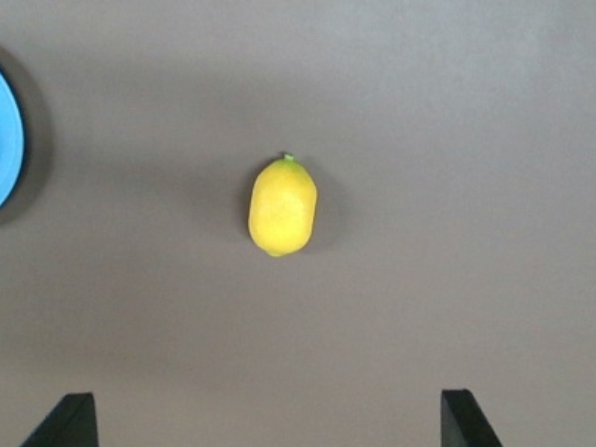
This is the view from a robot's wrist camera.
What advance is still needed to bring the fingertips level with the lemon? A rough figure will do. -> 35 centimetres
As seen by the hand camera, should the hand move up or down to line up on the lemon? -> up
